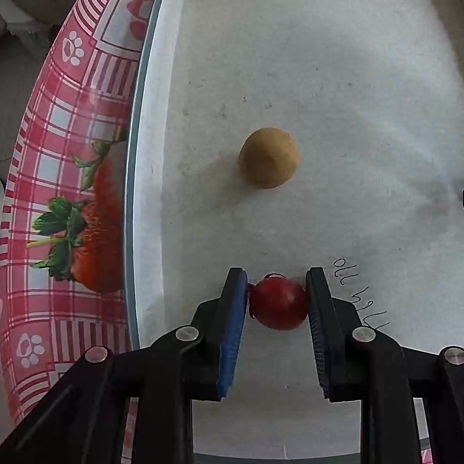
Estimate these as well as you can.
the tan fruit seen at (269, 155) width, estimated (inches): 0.9
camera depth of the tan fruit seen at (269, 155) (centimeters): 11.7
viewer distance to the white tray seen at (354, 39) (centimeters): 15.1
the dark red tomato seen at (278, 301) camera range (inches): 4.2
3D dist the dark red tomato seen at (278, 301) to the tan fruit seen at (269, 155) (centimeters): 5.6
